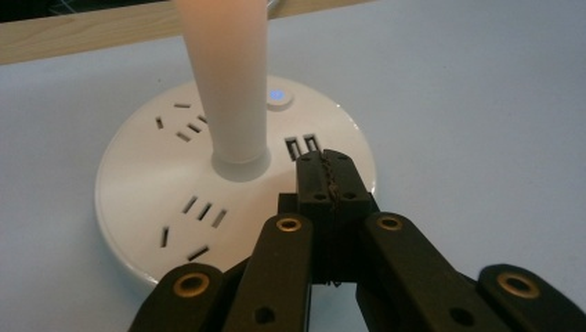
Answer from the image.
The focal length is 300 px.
What's the camera depth reading for the point at x=57, y=91?
18.6 cm
From this vantage point, how far off is the point at x=178, y=130?
13.3 cm
Estimate the distance from the camera to the point at x=480, y=31.
25.8 cm
Does the point at x=304, y=38 or the point at x=18, y=306 sit farther from the camera?
The point at x=304, y=38
Find the depth of the lit blue button near x=278, y=97.
14.7 cm
The point at x=120, y=191: more than 6 cm from the lens or not? True or false?
True
For this image, determine the depth of the point at x=268, y=199.
11.6 cm
